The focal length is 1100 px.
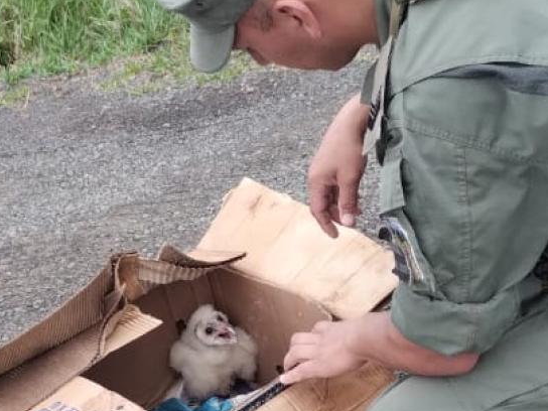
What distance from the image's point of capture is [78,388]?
216cm

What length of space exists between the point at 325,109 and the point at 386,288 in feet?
7.73

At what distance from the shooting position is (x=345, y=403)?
215 centimetres

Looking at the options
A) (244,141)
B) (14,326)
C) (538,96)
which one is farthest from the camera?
(244,141)

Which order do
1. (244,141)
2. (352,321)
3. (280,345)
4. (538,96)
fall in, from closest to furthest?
(538,96) < (352,321) < (280,345) < (244,141)

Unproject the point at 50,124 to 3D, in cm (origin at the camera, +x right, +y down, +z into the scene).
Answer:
(-101, -37, 495)

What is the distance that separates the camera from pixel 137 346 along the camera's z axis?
8.77 ft

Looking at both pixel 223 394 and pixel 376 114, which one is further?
pixel 223 394

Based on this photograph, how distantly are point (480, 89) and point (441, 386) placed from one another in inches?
23.9

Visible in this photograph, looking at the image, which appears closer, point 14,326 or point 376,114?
point 376,114

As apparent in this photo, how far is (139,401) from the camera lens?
2734 mm

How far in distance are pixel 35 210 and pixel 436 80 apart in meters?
2.77

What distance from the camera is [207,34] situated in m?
1.96

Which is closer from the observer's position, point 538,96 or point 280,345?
point 538,96

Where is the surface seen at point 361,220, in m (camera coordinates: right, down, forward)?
(0.30, 0.05, 3.73)

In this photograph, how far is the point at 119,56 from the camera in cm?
559

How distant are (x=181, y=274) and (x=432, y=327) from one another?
0.82 m

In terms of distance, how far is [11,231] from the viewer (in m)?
4.03

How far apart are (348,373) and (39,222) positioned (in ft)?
7.20

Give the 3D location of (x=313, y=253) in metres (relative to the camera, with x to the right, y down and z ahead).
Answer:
(0.09, 0.11, 2.50)

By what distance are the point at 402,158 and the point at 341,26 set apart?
300 millimetres

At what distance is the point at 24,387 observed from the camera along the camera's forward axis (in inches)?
86.5

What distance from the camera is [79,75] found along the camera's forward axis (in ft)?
18.1
